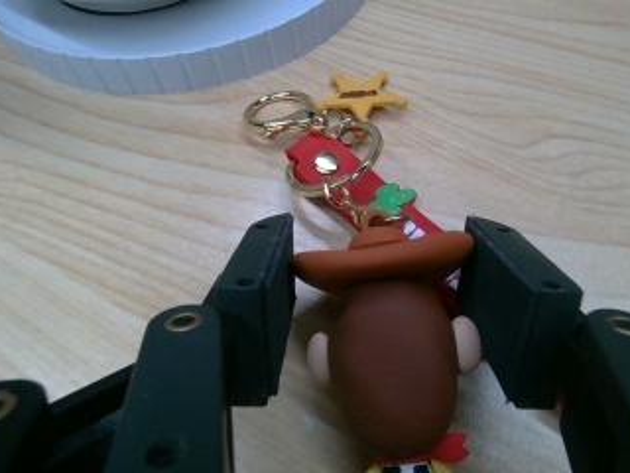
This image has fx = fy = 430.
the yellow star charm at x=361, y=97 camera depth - 5.7 inches
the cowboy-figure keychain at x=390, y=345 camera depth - 3.0 inches
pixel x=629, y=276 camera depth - 4.3 inches
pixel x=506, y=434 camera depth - 3.7 inches
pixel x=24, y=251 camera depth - 5.1 inches
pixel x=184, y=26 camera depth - 6.1 inches
